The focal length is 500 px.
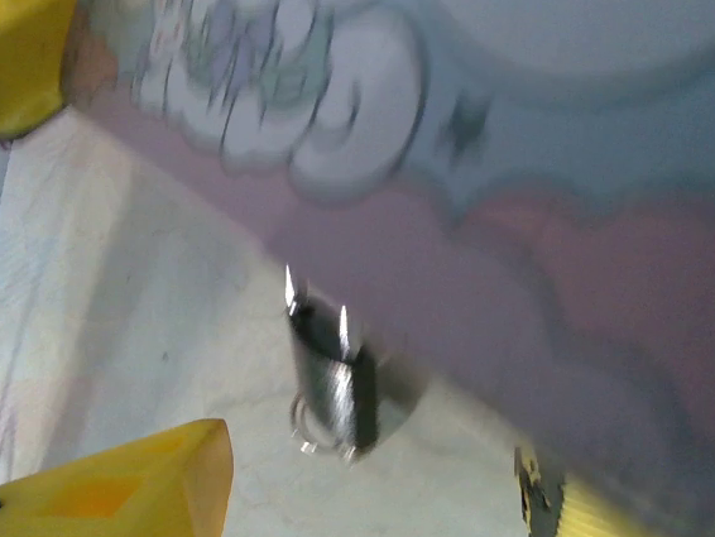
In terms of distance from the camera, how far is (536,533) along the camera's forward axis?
84mm

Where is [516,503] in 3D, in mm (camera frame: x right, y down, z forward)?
(36, 53, 112)

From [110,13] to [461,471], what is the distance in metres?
0.137

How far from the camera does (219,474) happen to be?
0.290 feet

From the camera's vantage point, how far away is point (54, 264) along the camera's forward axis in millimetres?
348

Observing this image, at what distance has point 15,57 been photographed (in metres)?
0.135

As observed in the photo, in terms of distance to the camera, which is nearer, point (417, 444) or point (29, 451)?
point (417, 444)

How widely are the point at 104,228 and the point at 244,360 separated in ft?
0.534

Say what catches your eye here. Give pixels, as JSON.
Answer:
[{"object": "padlock", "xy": [332, 380]}]

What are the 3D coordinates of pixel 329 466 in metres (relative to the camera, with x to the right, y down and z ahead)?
(-0.009, 0.060, 0.152)

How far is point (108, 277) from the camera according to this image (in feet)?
0.928

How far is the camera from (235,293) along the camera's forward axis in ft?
0.643

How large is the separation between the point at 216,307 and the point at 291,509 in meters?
0.083

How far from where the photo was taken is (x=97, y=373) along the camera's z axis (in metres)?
0.276

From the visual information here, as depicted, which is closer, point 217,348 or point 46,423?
point 217,348

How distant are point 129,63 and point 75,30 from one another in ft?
0.114

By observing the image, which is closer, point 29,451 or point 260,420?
point 260,420

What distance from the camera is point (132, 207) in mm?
271
